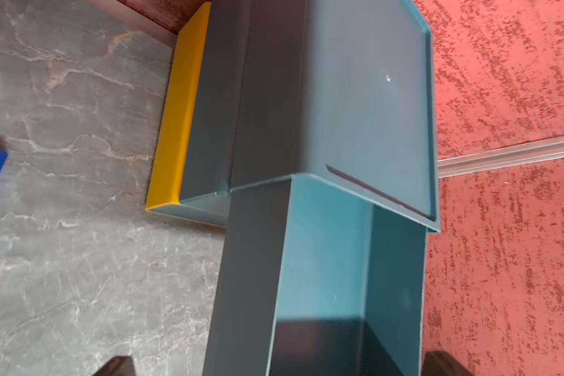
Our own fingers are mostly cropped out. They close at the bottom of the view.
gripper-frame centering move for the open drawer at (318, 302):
right 3.4 cm and down 11.2 cm
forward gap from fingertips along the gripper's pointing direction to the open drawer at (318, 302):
13.7 cm
